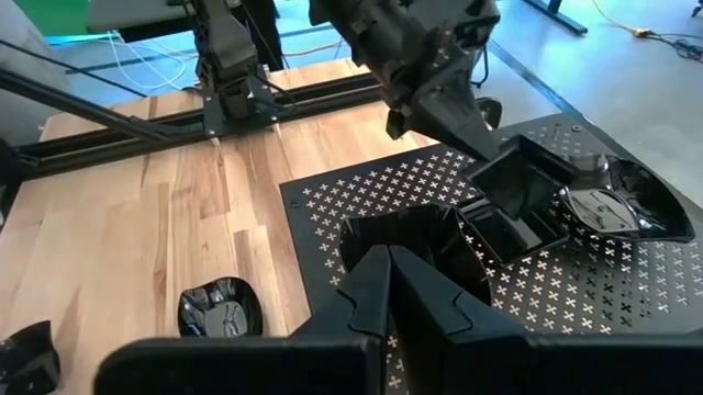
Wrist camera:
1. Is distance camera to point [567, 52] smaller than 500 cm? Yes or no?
yes
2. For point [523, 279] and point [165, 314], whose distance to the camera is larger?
The more distant is point [165, 314].
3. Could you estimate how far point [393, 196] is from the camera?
Maybe 32.0 cm.
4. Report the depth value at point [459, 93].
Estimated at 25.8 cm.
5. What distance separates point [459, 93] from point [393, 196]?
It comes to 10.6 cm.
